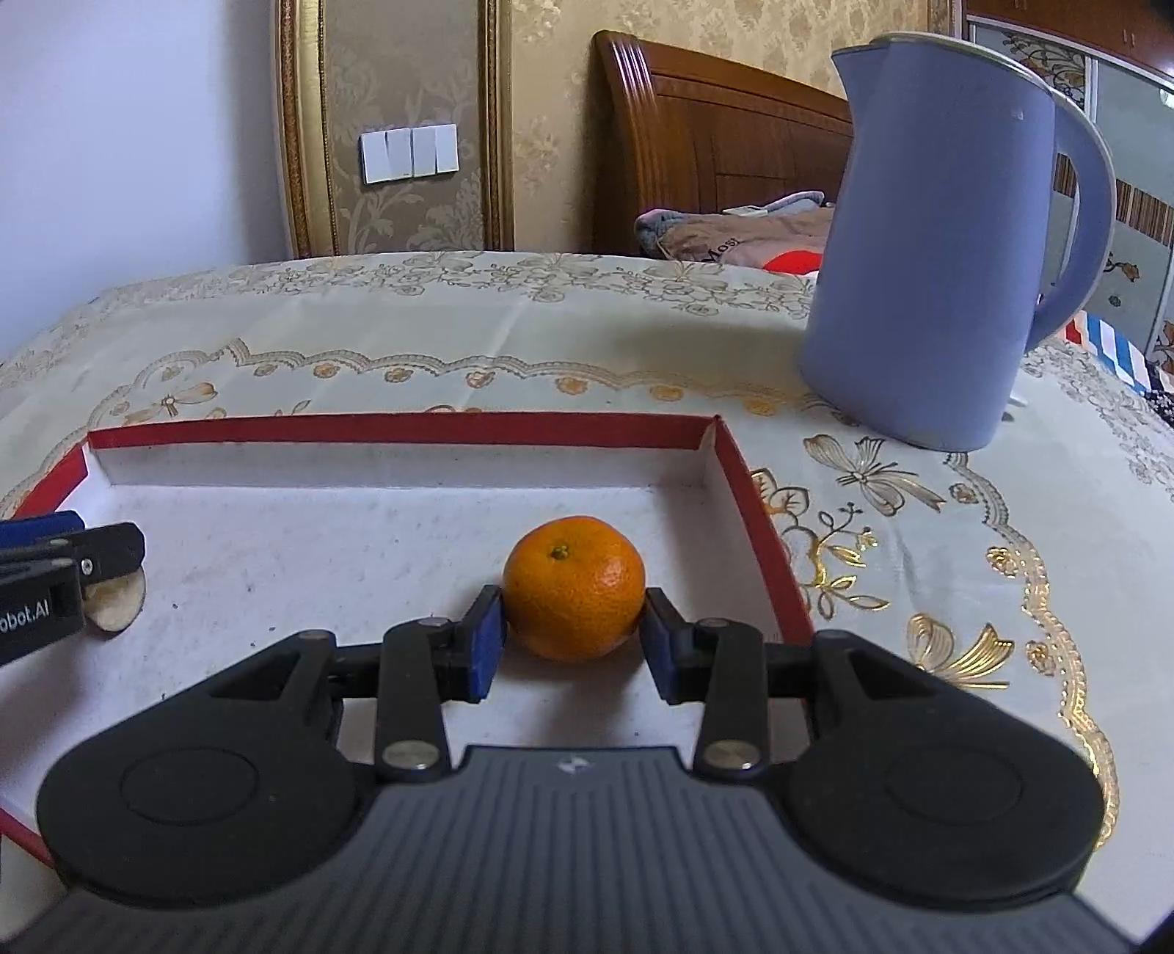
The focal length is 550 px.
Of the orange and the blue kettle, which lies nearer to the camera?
the orange
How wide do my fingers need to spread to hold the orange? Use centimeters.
3.5 cm
